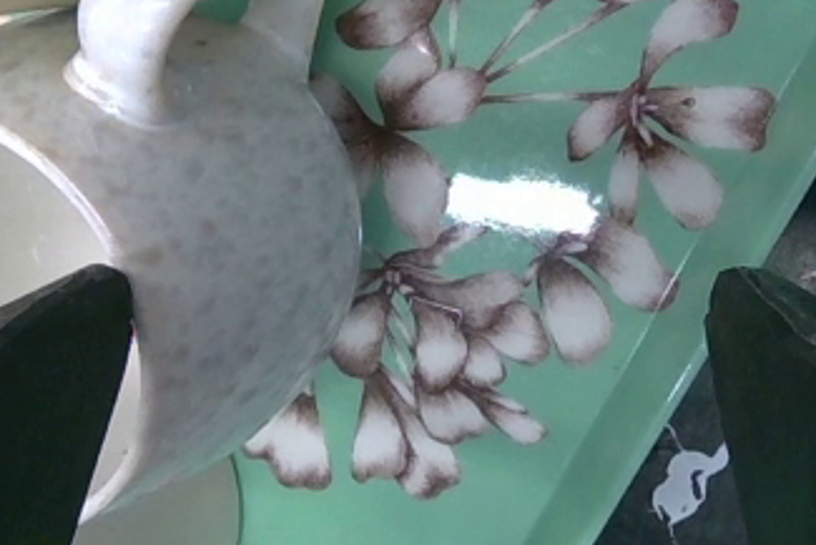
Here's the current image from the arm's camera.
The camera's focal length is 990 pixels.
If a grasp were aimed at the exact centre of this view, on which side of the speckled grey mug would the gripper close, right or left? Right.
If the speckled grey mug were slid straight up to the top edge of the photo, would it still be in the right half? No.
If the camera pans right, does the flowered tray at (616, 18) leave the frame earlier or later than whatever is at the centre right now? Later.
